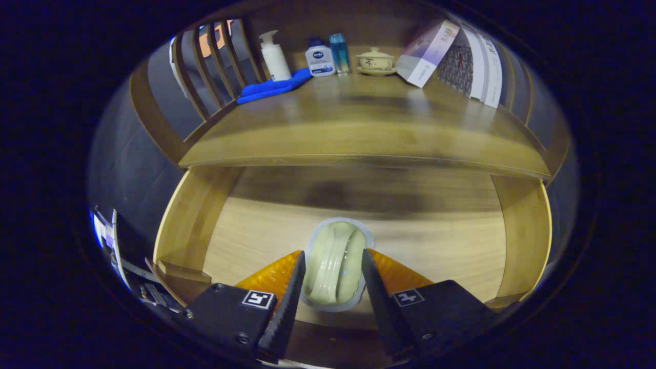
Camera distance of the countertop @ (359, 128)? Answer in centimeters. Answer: 13.3 cm
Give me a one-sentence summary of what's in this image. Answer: A fisheye view of a two-finger gripper around a pale green object in an open wooden drawer, with bottles, a blue cloth, a small lidded cup and boxes on the wooden surface behind it.
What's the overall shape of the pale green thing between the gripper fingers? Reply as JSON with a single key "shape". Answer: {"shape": "oval"}
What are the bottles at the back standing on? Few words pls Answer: a light wooden tabletop
